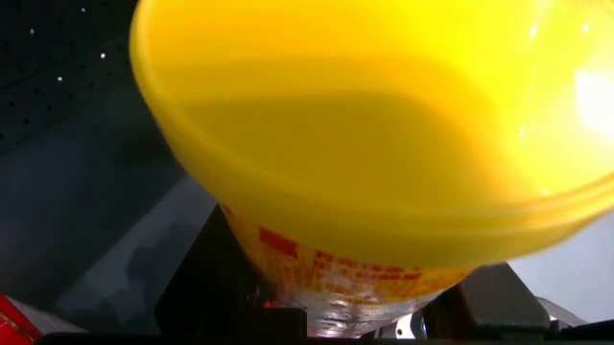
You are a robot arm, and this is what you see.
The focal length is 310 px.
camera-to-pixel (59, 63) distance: 28 cm
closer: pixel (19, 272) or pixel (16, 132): pixel (19, 272)
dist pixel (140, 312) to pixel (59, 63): 23 cm
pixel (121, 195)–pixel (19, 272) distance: 9 cm
